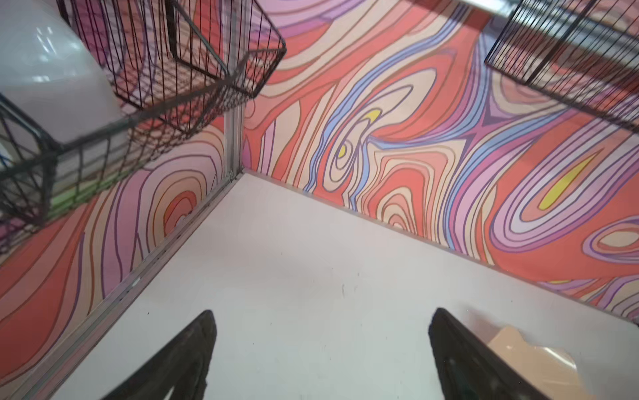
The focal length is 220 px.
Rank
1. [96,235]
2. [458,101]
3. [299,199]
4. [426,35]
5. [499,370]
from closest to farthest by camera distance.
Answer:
[499,370], [96,235], [426,35], [458,101], [299,199]

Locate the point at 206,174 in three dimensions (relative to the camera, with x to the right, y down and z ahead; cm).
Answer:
(-27.2, -4.9, 53.1)

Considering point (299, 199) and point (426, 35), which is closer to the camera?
point (426, 35)

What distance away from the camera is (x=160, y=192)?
401 millimetres

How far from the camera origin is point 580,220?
20.30 inches

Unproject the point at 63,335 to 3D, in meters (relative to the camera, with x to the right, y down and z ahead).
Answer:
(-0.358, 0.180, 0.310)

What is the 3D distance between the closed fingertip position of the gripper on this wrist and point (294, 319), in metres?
0.311

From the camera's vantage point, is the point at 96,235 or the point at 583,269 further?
the point at 583,269

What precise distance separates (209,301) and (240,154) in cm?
36.1

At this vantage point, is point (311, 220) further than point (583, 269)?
No

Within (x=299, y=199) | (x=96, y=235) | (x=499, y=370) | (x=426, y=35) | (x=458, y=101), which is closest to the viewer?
(x=499, y=370)

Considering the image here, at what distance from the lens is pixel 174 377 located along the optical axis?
0.227ft

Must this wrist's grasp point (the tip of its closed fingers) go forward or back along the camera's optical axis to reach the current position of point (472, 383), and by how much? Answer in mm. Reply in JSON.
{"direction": "back", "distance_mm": 22}

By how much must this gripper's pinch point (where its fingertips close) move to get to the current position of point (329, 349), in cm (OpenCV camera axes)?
(1.4, 17.4, 25.8)

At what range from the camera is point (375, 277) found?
0.471 m

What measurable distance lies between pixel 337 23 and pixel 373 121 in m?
0.189

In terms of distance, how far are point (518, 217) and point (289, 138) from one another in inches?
23.28

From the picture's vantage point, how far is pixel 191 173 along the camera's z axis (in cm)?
47.2

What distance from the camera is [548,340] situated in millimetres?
479

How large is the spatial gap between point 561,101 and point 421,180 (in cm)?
26.0

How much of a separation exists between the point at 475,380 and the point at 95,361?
1.329 feet

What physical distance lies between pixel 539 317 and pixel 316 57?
2.433 feet

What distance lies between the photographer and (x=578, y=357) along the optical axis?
18.46 inches

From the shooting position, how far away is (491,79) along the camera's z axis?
1.368 ft

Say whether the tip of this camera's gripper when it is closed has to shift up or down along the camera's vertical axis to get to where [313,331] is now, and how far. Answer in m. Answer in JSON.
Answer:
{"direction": "down", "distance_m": 0.155}

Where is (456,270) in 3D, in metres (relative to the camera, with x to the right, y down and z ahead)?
(0.332, 0.170, 0.550)

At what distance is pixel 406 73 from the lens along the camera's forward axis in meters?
0.439
